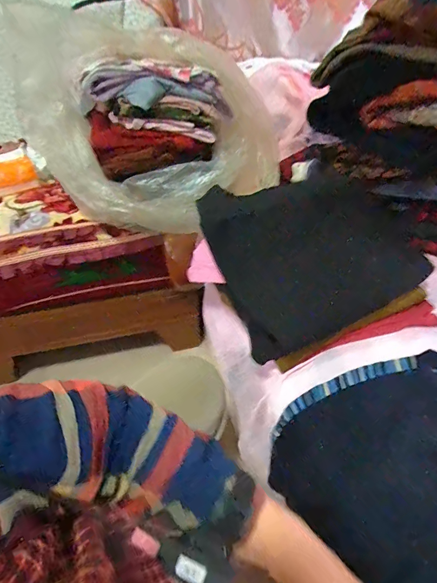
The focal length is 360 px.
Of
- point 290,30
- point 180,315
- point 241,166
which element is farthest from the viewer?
point 290,30

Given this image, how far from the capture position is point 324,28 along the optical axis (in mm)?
1125

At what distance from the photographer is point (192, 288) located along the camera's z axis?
3.040 feet

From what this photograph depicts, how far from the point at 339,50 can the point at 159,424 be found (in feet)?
2.124

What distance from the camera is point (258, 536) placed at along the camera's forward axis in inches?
11.66

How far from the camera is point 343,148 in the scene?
2.310 feet

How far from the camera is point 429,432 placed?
479 mm

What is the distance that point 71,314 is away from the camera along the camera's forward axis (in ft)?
2.906

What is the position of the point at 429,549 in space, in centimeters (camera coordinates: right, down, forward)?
(25.7, 31.4, 41.9)

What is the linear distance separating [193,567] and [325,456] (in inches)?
11.12

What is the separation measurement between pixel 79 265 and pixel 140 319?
0.247m

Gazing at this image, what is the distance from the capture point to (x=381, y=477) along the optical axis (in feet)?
1.567

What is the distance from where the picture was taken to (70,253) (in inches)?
30.12

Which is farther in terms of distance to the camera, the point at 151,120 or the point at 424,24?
the point at 151,120

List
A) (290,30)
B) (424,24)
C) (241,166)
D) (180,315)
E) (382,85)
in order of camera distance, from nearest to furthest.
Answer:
(424,24) → (382,85) → (241,166) → (180,315) → (290,30)

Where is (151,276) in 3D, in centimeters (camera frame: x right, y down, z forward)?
(-16.2, -3.5, 86.8)

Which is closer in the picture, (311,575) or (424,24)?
(311,575)

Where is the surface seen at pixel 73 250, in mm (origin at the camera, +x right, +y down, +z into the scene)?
(-307, -87, 766)

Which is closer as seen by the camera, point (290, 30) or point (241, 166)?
point (241, 166)

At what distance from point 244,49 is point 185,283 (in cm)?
77.6

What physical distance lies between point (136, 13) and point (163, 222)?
0.650 meters

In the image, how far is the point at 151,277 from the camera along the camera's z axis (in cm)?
86.8

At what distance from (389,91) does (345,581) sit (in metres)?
0.685
